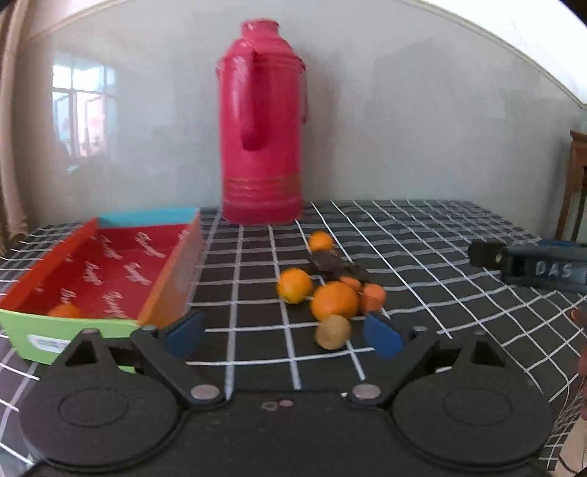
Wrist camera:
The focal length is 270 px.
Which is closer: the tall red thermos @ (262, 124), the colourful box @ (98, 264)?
colourful box

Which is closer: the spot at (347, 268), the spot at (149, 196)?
spot at (347, 268)

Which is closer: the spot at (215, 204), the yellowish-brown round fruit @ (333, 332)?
yellowish-brown round fruit @ (333, 332)

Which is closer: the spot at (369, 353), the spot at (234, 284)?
spot at (369, 353)

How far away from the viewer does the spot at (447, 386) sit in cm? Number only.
5.5

